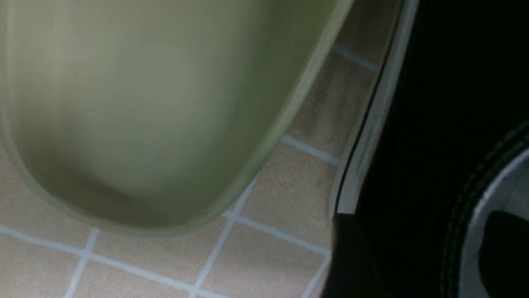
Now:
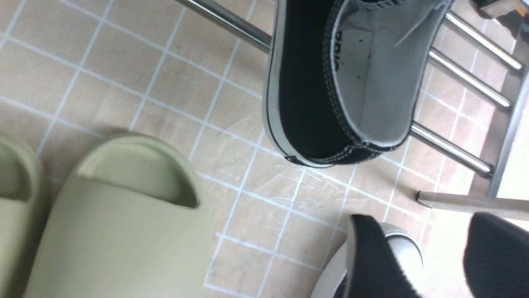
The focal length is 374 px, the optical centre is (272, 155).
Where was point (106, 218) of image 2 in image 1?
out of view
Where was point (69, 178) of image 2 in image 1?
out of view
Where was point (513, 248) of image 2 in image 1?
on the gripper
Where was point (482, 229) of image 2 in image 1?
on the gripper
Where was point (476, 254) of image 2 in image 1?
on the gripper
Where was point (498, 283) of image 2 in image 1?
on the gripper
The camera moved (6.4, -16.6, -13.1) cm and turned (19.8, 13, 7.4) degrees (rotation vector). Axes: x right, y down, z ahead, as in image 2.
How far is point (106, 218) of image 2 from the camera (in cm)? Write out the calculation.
In image 1: out of view, so can't triangulate
Depth ≈ 22.0 cm
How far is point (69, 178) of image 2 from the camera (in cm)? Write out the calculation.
In image 1: out of view, so can't triangulate
Depth ≈ 24.1 cm
